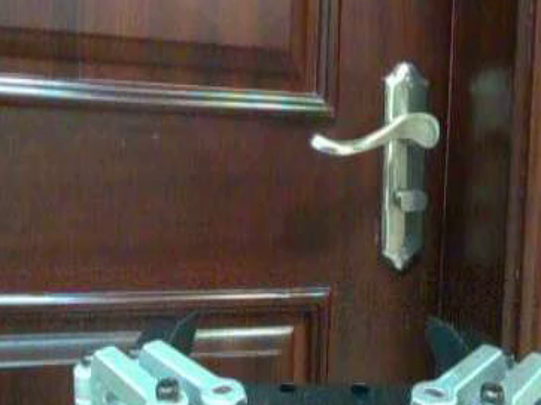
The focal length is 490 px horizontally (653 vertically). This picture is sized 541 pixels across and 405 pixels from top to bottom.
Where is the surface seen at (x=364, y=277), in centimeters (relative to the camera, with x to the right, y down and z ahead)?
(9.3, 5.4, 47.5)

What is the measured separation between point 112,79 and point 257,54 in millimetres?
127

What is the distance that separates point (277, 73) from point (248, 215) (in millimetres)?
102

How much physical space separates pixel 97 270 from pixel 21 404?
0.352 feet

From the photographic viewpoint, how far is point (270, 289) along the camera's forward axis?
0.461 m

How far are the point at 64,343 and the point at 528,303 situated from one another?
39.0 cm

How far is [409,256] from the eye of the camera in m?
0.472

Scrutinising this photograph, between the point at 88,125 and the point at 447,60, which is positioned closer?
the point at 88,125

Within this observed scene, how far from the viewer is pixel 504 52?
39.7 centimetres

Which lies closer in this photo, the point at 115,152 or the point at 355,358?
the point at 115,152

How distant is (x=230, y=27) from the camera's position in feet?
1.424

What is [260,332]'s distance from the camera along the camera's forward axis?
1.526ft

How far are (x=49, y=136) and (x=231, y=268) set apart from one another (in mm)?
178

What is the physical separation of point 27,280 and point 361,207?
301 mm

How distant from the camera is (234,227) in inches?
17.71

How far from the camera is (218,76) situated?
1.431 feet

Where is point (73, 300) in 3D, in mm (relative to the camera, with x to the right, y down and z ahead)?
(-170, 63, 432)

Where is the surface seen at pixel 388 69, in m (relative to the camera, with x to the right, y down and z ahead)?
(0.114, -0.097, 0.461)

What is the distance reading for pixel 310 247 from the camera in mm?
464

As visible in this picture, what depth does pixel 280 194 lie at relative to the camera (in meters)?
0.454

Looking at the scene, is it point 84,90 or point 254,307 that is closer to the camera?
point 84,90
